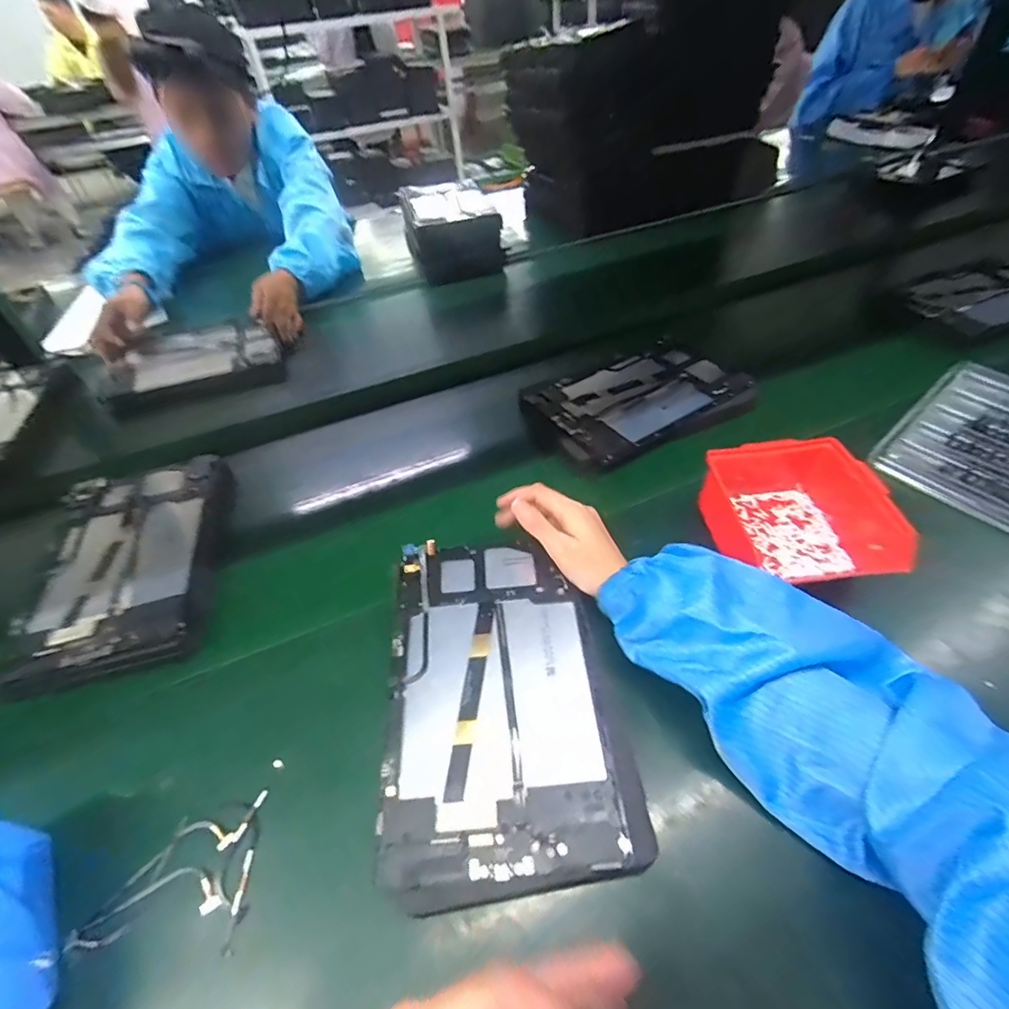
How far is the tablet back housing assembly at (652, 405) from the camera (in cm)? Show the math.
Opposite edges: (539, 447), (749, 375)
Actual size ≈ 26.9 cm
Size in pixels = √((749 - 539)² + (447 - 375)²) = 222 px
Focal length ≈ 490 px
Depth = focal length × actual size / size in pixels = 490 × 26.9 / 222 = 59.4 cm
